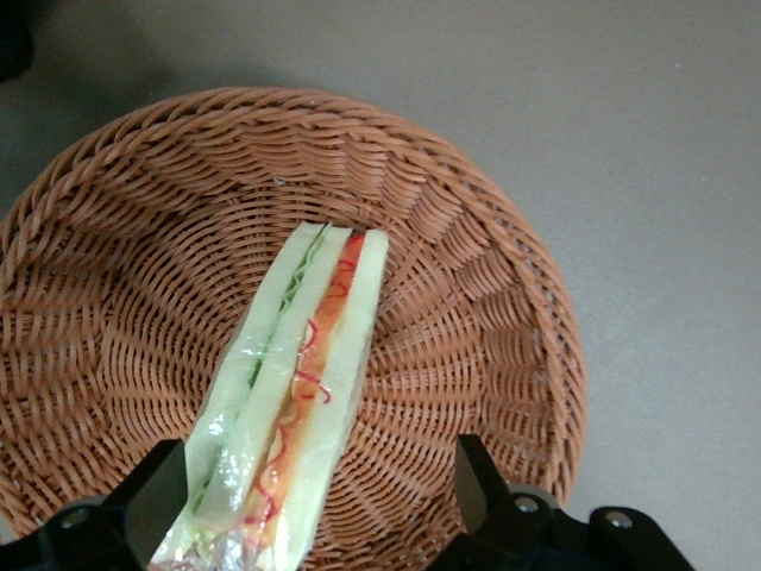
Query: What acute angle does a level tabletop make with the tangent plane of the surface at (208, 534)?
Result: approximately 23 deg
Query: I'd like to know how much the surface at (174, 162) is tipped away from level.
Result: approximately 64 deg
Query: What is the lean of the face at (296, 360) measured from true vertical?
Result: approximately 44 deg
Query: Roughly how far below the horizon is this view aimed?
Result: approximately 80 deg
